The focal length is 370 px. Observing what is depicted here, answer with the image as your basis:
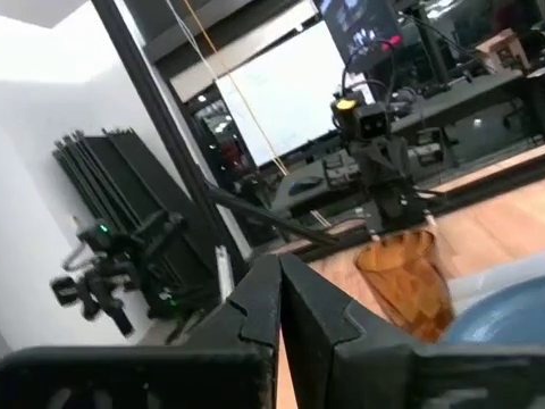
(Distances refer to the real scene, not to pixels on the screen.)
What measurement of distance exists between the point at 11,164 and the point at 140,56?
241.3 cm

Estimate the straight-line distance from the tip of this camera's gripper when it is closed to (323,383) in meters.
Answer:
0.05

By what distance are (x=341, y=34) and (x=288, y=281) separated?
4.825 feet

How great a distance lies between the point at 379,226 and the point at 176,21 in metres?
3.35

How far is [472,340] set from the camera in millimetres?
367

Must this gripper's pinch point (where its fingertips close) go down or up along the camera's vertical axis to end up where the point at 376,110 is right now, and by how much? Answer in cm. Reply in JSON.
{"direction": "up", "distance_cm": 16.5}

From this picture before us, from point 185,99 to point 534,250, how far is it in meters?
3.52

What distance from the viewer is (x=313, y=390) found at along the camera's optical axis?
7.1cm

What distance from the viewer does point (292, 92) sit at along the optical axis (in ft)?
10.35

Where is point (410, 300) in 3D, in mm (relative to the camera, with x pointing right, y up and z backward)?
(143, -100, -395)

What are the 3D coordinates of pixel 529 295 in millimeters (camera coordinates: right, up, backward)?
(253, -91, -381)

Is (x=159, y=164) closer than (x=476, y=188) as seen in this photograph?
No

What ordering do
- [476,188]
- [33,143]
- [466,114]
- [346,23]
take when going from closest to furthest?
[476,188]
[466,114]
[346,23]
[33,143]

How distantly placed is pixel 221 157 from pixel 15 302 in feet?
7.27

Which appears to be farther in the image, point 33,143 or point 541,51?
point 33,143

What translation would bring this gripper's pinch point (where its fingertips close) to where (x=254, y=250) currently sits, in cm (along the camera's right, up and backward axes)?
(-19.1, -45.3, -368.7)

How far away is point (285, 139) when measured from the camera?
326.7 centimetres

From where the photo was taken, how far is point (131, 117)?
353.0cm

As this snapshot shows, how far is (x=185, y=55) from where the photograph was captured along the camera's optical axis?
11.446 feet

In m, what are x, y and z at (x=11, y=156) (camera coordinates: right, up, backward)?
(-1.882, 0.349, -2.519)

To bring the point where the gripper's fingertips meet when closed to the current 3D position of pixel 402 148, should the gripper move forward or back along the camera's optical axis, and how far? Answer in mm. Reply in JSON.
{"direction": "forward", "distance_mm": 467}

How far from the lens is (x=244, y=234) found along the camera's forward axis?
381.4cm

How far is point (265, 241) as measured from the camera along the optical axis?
12.438ft

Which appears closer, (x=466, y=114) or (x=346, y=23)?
(x=466, y=114)

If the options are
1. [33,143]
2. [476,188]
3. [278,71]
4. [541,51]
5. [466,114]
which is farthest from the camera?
[278,71]

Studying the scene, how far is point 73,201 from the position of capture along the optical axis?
2.79 m

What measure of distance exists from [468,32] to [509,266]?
10.797ft
